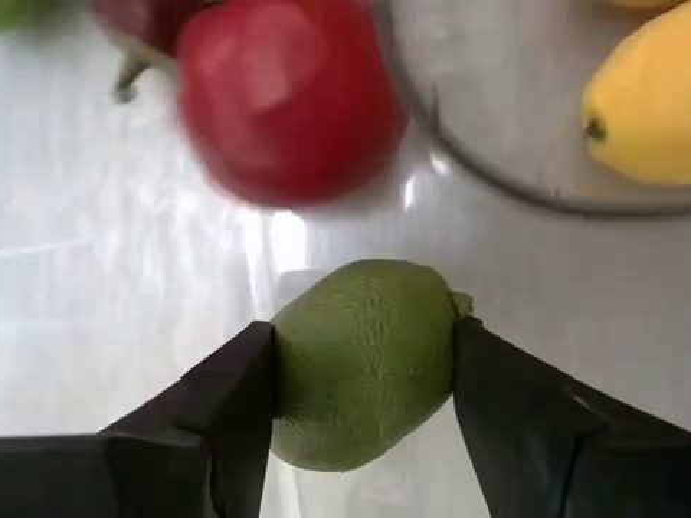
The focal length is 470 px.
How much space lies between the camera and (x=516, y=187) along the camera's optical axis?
171mm

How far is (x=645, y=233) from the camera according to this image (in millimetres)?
167

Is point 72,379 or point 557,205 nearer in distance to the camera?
point 557,205

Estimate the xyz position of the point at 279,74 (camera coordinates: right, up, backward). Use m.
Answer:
(-0.016, 0.045, -0.113)

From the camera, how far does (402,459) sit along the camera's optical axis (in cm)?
19.1

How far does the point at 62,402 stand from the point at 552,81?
9.67 inches

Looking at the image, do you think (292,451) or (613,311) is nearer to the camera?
(292,451)

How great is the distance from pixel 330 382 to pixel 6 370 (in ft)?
0.660

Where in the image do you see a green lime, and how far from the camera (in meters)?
[362, 361], 0.092 meters

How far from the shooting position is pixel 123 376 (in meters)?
0.204

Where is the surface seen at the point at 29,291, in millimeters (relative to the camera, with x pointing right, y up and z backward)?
(-147, -15, -208)

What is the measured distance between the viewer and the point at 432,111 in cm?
17.3

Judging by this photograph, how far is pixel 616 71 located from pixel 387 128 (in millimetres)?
68

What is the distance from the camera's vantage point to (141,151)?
198 mm

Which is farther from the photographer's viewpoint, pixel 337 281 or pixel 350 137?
pixel 350 137

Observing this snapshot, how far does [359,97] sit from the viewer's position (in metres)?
0.121

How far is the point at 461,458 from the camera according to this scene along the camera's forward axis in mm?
186

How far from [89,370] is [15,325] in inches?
1.72
